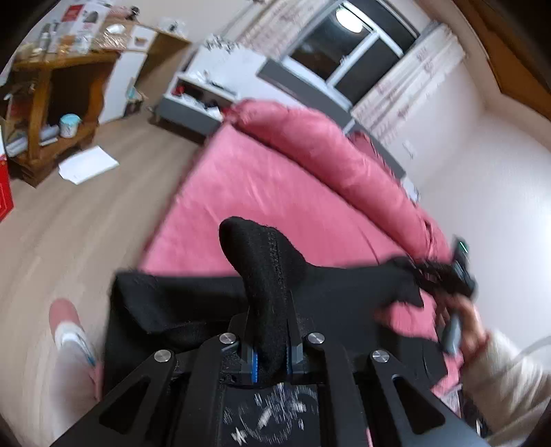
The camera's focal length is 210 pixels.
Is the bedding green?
No, it's pink.

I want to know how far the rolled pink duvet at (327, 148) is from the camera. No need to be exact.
0.66 m

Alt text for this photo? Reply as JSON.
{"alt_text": "A gripper's view of dark fabric held over a bed in a bedroom, with a wooden desk and a window behind"}

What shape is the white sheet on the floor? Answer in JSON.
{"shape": "rectangular"}

